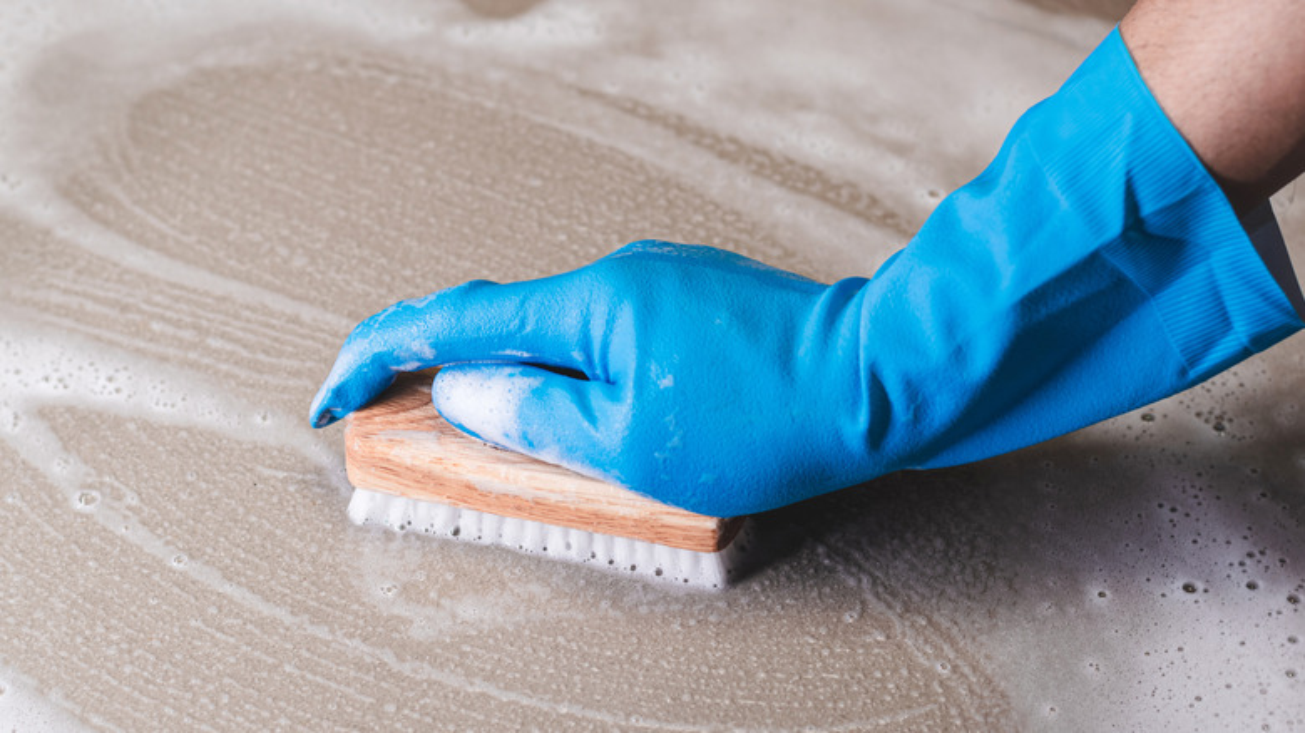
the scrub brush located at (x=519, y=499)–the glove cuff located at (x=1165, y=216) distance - 21.8 centimeters.
